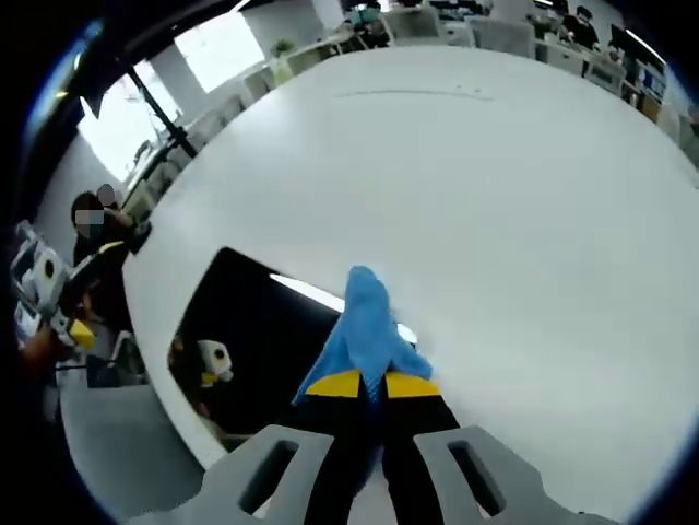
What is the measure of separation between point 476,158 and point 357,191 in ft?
0.425

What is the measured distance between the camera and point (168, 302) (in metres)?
0.229

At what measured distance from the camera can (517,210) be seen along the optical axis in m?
0.157

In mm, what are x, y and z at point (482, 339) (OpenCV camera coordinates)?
(76, 45, 123)

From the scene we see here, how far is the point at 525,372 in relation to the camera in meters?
0.105

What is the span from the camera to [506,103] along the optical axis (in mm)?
240

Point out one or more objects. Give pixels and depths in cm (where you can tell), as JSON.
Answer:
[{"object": "blue cleaning cloth", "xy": [366, 323], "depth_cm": 11.2}, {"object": "dark mirror", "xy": [251, 328]}]

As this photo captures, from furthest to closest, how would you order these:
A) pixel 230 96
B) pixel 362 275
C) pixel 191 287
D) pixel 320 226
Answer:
pixel 230 96 > pixel 191 287 > pixel 320 226 > pixel 362 275

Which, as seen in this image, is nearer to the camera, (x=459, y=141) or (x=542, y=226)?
(x=542, y=226)

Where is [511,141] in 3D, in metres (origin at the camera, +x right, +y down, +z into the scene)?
(0.178, -0.146, 0.196)

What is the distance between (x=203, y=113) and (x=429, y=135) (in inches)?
173.01

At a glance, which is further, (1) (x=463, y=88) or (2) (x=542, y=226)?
(1) (x=463, y=88)

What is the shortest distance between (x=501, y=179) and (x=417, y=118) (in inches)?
6.00

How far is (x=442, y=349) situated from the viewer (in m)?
0.128

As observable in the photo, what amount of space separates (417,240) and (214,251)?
0.751ft

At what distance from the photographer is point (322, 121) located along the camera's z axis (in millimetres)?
320

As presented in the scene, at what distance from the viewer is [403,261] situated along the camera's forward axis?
0.539 ft

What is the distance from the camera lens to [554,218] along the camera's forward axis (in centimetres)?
14.3
